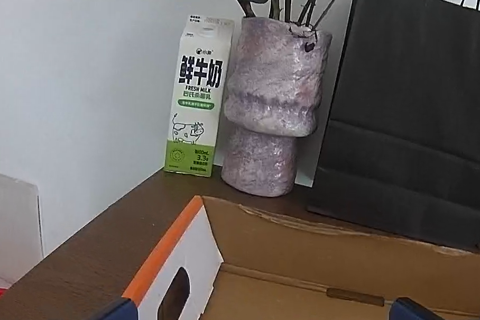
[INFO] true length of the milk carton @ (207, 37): 233mm.
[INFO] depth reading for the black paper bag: 463mm.
